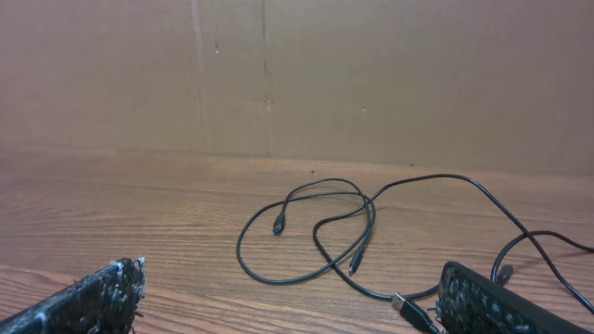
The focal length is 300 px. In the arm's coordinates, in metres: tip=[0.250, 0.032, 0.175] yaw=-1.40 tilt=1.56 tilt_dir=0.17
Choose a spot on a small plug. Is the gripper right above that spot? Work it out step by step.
Small plug: at (279, 222)
Where the gripper would land: below the image
Offset right in the image: about -0.025 m
Offset up in the image: about 0.281 m
Image right, in the arm's axes = (cos(yaw), sin(yaw)) = (cos(-1.40), sin(-1.40)) = (0.170, -0.985)
Image up, in the arm's axes = (-sin(yaw), cos(yaw)) = (0.985, 0.170)
Move = offset right * image right + offset up * image up = -0.025 * (0.170, -0.985) + 0.281 * (0.985, 0.170) = (0.273, 0.072) m
Target = tip + move = (0.250, 0.032) + (0.273, 0.072) = (0.523, 0.104) m
Distance to move = sqrt(0.273^2 + 0.072^2) = 0.282 m
Lined up (within 0.02 m)? 0.282 >= 0.02, so no
